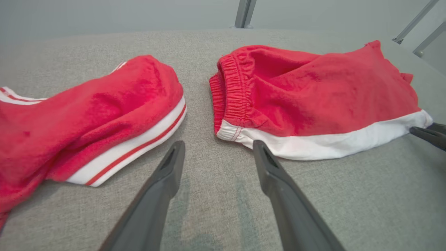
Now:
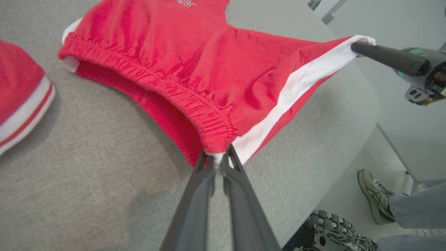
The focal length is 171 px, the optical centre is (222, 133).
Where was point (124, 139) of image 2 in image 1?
[240, 157]
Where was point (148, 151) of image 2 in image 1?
hidden
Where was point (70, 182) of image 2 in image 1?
[191, 192]
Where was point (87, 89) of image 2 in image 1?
[209, 109]
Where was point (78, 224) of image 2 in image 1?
[194, 240]
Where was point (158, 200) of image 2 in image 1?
[273, 232]
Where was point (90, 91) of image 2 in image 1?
[211, 111]
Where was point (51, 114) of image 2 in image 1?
[181, 127]
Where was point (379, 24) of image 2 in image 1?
out of view
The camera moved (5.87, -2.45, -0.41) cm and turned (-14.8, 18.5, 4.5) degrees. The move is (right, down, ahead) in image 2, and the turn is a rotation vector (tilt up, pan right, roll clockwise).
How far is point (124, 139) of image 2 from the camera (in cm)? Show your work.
Match in image 1: (240, 157)
Lens distortion: small
Without the rotation = (240, 157) rotated by (14.8, -18.5, -4.5) degrees = (184, 113)
Parallax in x = 184 - 124 = 60 px
Pixels from centre = 184 - 222 = -38 px
Depth = (focal length × move right - pixels from centre × move ahead) / parallax = (171 × 5.87 - (-38) × (-0.41)) / 60 = (1003.77 - 15.58) / 60 = 988.19 / 60 = 16.5 cm
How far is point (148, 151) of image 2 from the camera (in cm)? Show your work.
Match in image 1: hidden, so can't triangulate
Depth ≈ 16.9 cm
